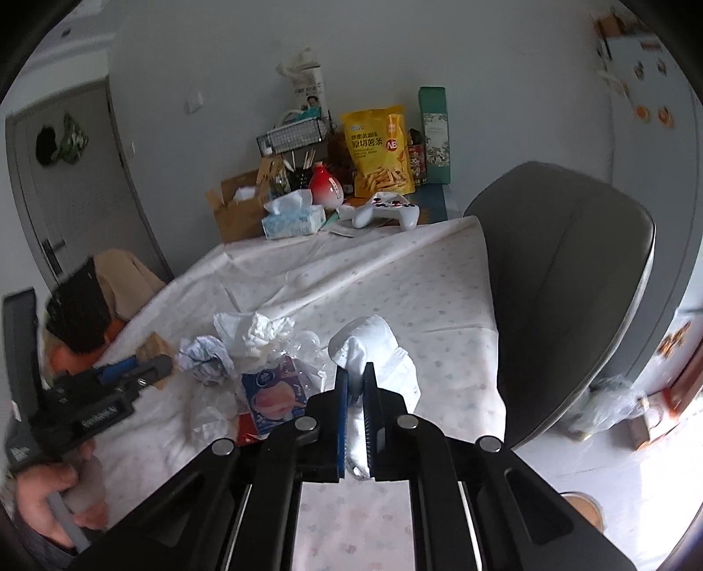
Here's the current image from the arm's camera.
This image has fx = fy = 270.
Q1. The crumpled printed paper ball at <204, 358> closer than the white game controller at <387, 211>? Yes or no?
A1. Yes.

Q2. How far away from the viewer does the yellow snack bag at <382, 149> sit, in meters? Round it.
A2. The yellow snack bag at <382, 149> sits about 0.70 m away.

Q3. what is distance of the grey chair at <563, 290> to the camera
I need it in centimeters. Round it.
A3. That's 36 cm.

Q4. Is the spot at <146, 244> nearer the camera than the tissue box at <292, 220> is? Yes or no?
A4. No.

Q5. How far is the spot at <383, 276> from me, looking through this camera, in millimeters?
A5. Around 432 mm.

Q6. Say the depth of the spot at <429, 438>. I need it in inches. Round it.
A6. It's about 3 in away.

